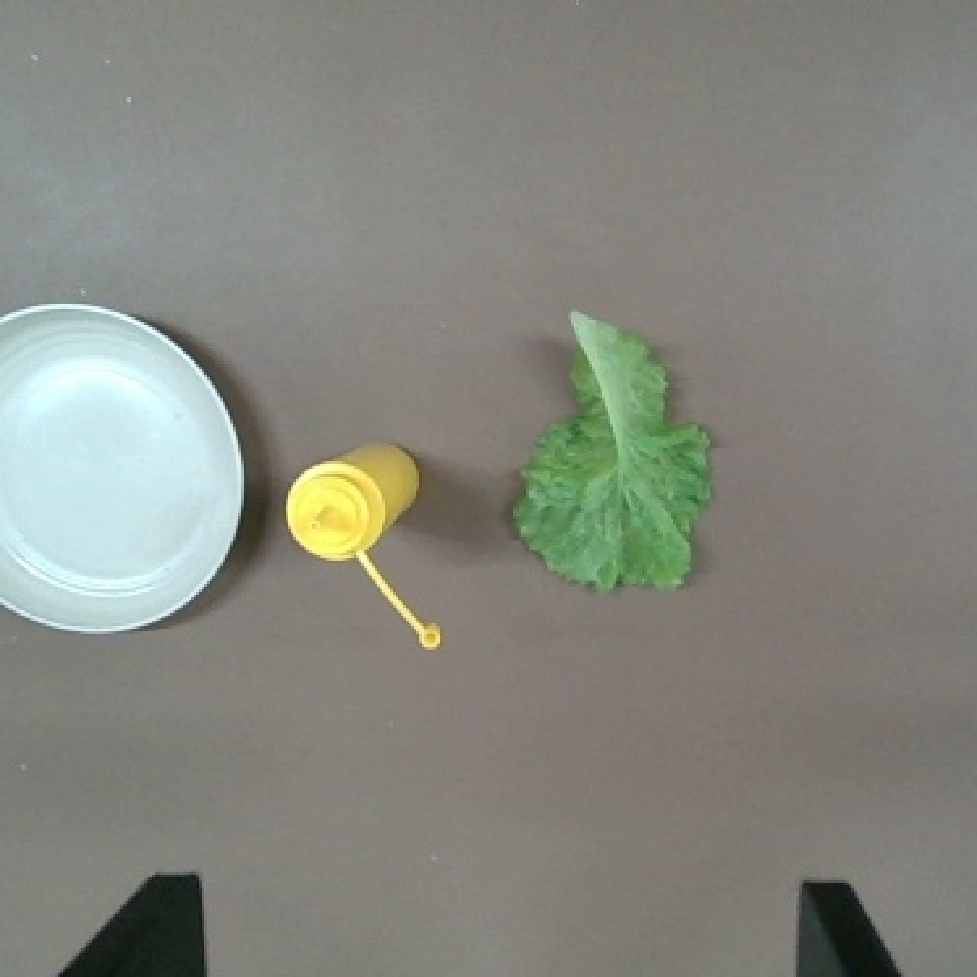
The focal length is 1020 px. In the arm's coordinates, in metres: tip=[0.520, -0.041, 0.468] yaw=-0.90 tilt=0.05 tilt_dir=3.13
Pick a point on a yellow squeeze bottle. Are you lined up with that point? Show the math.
Yellow squeeze bottle: at (347, 498)
Where the gripper would land: (576, 517)
Offset right in the image ≈ -0.106 m
Offset up in the image ≈ 0.028 m
Image right, in the arm's axes = (cos(yaw), sin(yaw)) = (cos(-0.90), sin(-0.90)) = (0.622, -0.783)
Image up, in the arm's axes = (-sin(yaw), cos(yaw)) = (0.783, 0.622)
Move = offset right × image right + offset up × image up = -0.106 × (0.622, -0.783) + 0.028 × (0.783, 0.622) = (-0.044, 0.100) m
New position = tip + move = (0.520, -0.041) + (-0.044, 0.100) = (0.476, 0.059) m
Distance to move = √((-0.044)² + 0.100²) = 0.109 m
Lined up (within 0.02 m)? 0.109 ≥ 0.02, so no
